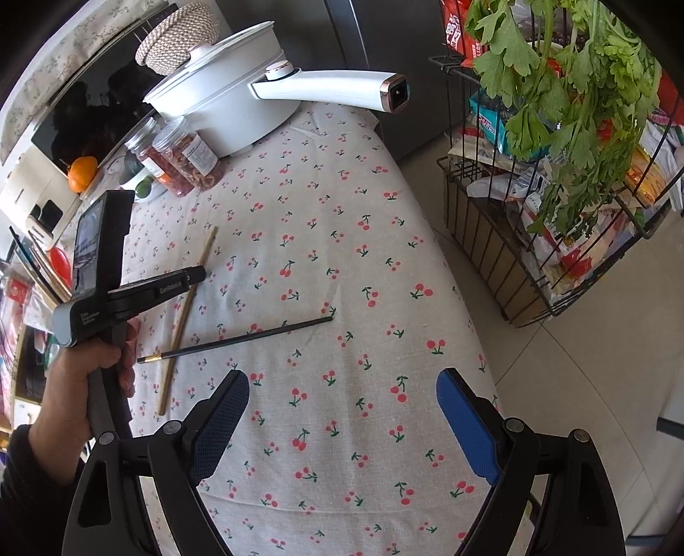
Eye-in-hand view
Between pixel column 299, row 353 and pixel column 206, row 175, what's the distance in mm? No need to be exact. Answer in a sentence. The 3D distance between pixel column 299, row 353 and pixel column 206, row 175 comes to 299 mm.
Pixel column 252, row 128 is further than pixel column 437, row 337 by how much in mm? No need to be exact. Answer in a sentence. From the viewpoint, pixel column 252, row 128 is farther than pixel column 437, row 337 by approximately 124 mm.
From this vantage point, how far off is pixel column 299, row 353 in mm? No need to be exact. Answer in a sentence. The range from the camera to pixel column 299, row 353 is 210 mm.
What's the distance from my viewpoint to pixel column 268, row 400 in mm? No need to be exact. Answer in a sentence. In this image, the depth of pixel column 268, row 400 is roughly 202 mm.
